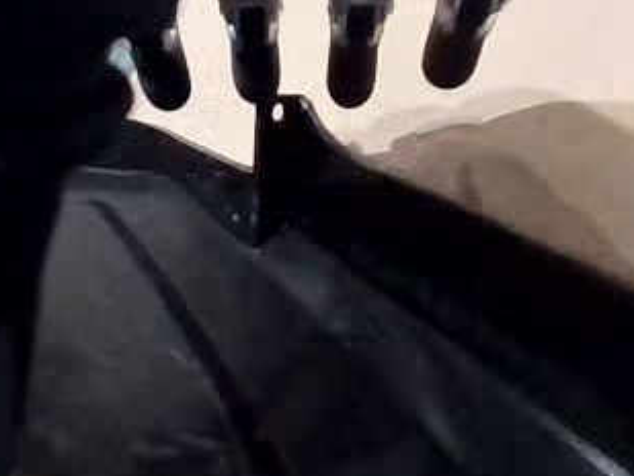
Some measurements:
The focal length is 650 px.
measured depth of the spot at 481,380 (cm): 17.0
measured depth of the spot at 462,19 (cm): 13.9
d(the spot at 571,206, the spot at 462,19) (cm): 7.3
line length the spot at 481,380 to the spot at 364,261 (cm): 5.1
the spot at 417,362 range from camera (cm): 18.2
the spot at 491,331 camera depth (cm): 17.7
